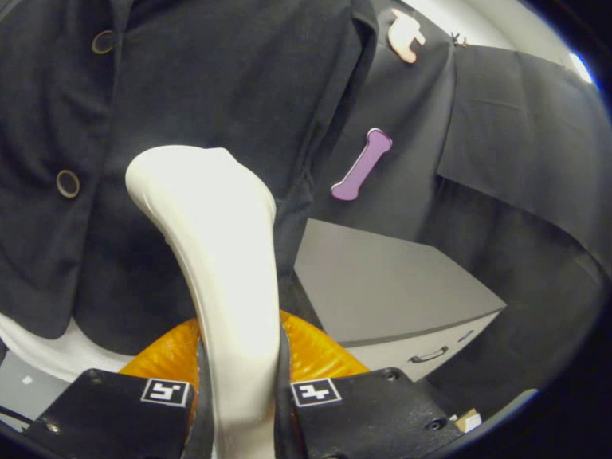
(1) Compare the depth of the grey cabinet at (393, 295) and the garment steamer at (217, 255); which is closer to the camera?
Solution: the garment steamer
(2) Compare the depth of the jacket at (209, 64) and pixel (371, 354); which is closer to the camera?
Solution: the jacket at (209, 64)
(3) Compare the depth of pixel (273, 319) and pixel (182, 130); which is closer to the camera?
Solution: pixel (273, 319)
